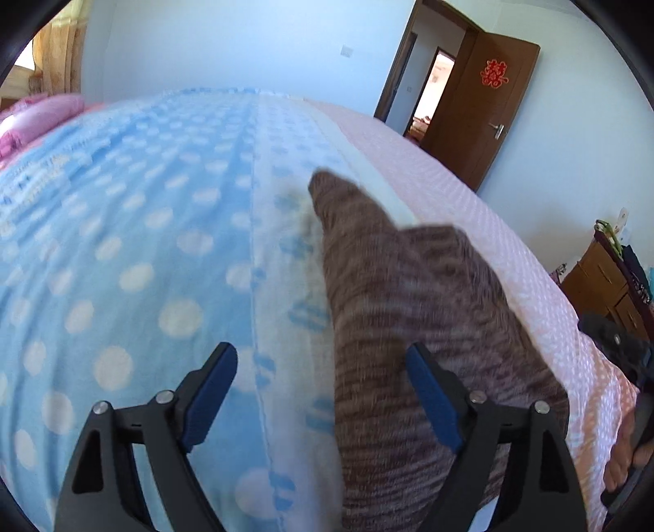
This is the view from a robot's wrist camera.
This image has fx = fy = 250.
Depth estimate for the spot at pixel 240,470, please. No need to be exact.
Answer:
About 9 cm.
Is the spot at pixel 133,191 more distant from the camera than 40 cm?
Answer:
No.
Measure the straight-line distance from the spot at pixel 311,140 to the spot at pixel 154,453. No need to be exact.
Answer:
About 52 cm.
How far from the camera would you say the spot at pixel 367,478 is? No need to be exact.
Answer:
About 9 cm.
